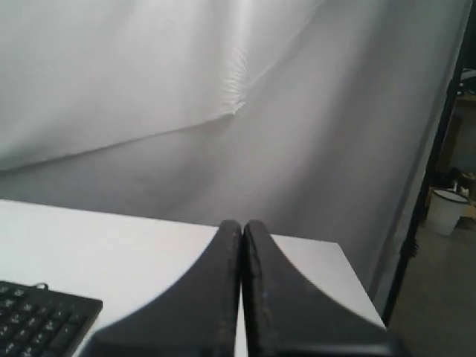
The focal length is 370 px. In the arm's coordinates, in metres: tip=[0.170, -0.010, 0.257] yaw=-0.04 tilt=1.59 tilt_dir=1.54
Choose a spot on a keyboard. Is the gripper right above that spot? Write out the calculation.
Keyboard: at (43, 323)
Spot straight below the gripper: below the image
Error right in the image ≈ -0.175 m
Error up in the image ≈ 0.223 m
Image right, in the arm's axes = (cos(yaw), sin(yaw)) = (cos(-0.04), sin(-0.04)) = (0.999, -0.040)
Image up, in the arm's axes = (-sin(yaw), cos(yaw)) = (0.040, 0.999)
Move = error right × image right + error up × image up = -0.175 × (0.999, -0.040) + 0.223 × (0.040, 0.999) = (-0.166, 0.230) m
Target = tip + move = (0.170, -0.010) + (-0.166, 0.230) = (0.004, 0.220) m
Length of the move = √((-0.166)² + 0.230²) = 0.284 m
Lined up (within 0.02 m)? 0.284 ≥ 0.02, so no
